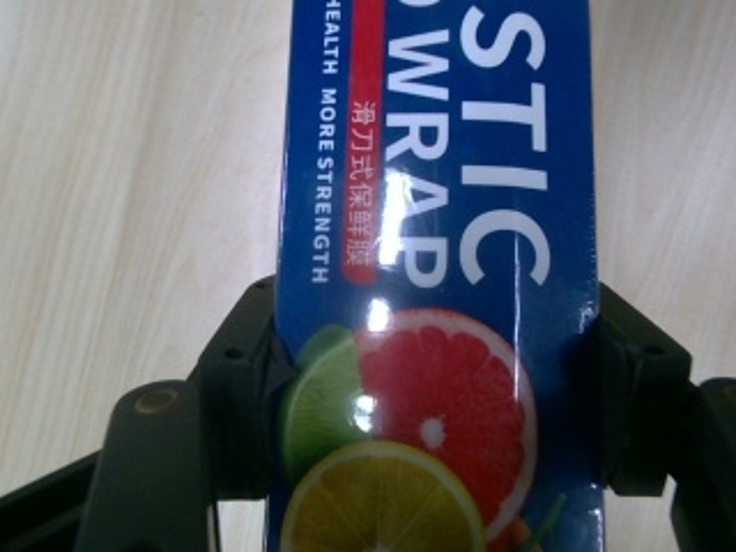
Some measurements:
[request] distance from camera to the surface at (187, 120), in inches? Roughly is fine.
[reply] I'd say 8 in.
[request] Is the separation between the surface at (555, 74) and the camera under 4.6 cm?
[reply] no
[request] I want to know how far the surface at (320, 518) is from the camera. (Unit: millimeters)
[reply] That's 74 mm.
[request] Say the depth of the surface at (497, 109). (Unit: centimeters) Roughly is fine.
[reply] 8 cm, roughly.
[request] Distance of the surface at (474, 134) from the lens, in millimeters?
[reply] Close to 82 mm.
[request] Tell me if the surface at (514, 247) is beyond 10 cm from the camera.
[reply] no
